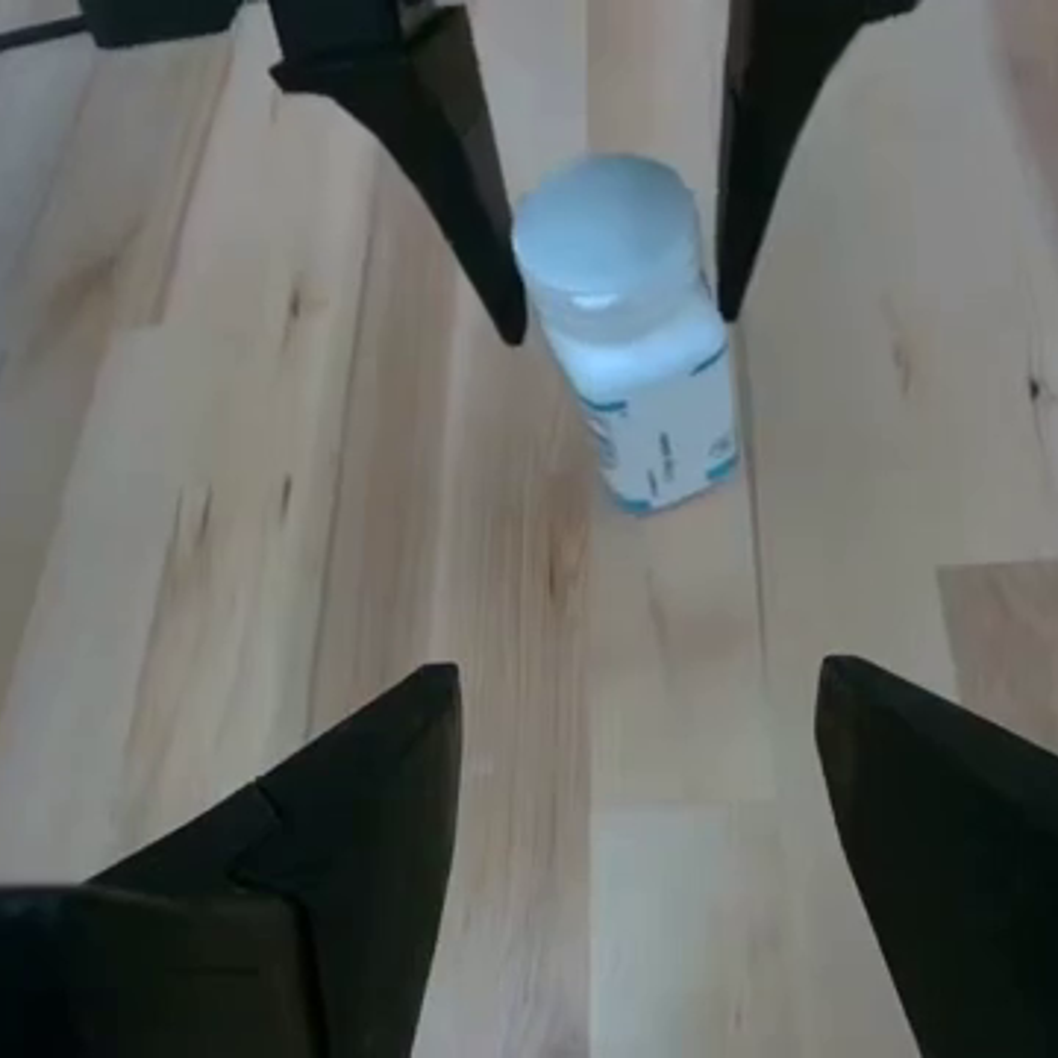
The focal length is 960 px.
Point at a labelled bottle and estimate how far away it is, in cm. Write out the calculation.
Pixel: (609, 239)
Edges: (557, 356), (713, 302)
Span in the image = √((713 - 557)² + (356 - 302)²) = 165 px
Physical span ≈ 3.6 cm
Distance = focal length × physical span / span in the image = 960 × 3.6 / 165 = 20.9 cm
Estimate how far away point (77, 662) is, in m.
0.28
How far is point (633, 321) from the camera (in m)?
0.20
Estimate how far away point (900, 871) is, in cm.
8.5
